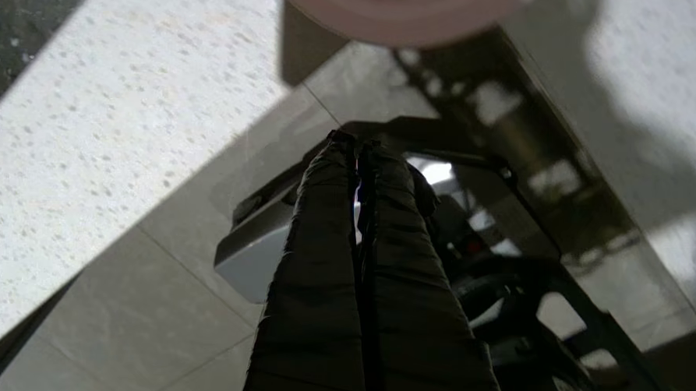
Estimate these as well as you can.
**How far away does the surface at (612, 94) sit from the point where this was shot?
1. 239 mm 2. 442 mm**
1.

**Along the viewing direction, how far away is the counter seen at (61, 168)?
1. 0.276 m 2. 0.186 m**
1.

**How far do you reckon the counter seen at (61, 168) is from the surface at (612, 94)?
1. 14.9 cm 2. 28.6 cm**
2.

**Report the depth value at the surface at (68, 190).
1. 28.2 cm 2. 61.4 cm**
1.

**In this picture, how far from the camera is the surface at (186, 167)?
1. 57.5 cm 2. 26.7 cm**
2.

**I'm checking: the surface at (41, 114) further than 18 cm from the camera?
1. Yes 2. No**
1.

